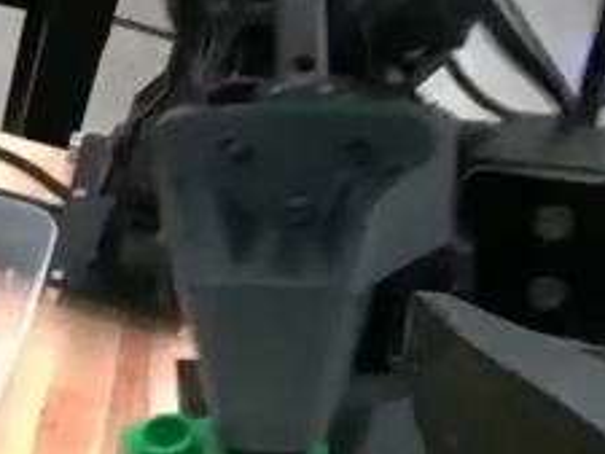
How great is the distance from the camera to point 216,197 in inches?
6.93

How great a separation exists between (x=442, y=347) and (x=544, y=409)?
1.9 cm

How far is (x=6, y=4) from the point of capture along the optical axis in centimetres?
92.8

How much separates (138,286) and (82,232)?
0.204ft

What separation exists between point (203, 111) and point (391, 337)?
0.224 feet

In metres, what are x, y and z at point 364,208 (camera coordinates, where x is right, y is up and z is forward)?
(0.011, 0.004, 0.171)

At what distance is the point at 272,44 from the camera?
0.198 meters

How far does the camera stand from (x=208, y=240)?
167 millimetres

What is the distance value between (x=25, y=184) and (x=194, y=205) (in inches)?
23.32

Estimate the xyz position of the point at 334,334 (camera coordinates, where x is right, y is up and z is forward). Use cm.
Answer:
(0.4, -1.7, 15.0)

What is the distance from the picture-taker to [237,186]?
0.586ft

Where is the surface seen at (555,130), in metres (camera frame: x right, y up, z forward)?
(0.061, 0.025, 0.234)

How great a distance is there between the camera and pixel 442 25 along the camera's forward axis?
20.9 cm

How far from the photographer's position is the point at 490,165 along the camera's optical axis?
0.222m

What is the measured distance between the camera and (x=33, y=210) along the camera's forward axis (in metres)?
0.633

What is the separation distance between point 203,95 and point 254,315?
0.193ft

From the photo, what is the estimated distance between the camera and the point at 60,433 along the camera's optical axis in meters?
0.557
